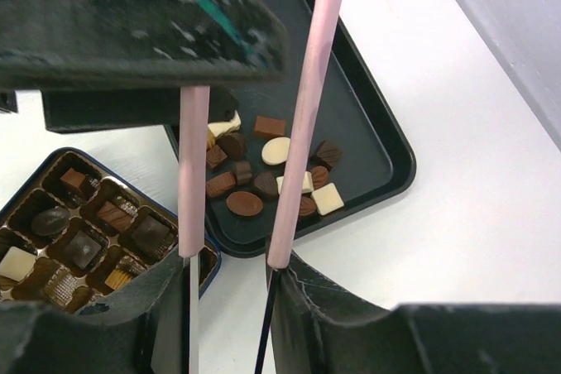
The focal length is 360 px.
I wonder which is closer to the gripper fingertips, the chocolate located at (246, 206) or the dark tray located at (372, 174). Use a full sentence. -> Relative to the fingertips, the closer of the chocolate located at (246, 206) and the dark tray located at (372, 174) is the chocolate.
